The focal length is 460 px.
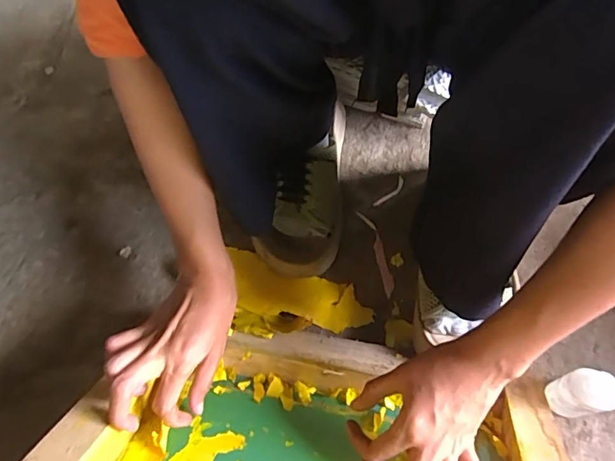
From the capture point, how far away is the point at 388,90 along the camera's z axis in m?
0.433

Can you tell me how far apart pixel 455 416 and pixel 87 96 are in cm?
65.7

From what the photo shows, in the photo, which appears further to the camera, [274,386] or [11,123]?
[11,123]

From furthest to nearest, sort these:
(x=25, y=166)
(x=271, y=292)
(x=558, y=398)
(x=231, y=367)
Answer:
(x=25, y=166) → (x=271, y=292) → (x=231, y=367) → (x=558, y=398)

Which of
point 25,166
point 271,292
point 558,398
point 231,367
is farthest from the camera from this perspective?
point 25,166

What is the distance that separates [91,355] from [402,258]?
36.0 cm

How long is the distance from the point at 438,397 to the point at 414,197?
25.9cm

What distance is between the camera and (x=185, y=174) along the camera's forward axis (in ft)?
1.235

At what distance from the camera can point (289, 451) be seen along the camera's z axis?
16.03 inches

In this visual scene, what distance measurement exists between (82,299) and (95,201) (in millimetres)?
126

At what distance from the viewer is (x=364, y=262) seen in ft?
1.772

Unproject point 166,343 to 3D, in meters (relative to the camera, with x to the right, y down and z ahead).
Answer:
(-0.112, 0.088, 0.398)

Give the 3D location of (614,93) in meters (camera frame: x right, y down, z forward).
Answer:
(0.129, -0.057, 0.180)

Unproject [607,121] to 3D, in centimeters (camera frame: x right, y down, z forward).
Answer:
(13.2, -4.8, 19.1)

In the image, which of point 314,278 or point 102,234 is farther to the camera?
point 102,234

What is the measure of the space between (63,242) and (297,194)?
11.86 inches

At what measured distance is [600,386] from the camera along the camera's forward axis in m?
0.372

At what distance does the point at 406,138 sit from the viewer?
59.2cm

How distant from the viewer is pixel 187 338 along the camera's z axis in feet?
1.309

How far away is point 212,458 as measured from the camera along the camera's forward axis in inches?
15.67

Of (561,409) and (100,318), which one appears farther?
(100,318)

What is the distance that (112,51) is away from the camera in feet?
0.980

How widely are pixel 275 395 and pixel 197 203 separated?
19.6 centimetres
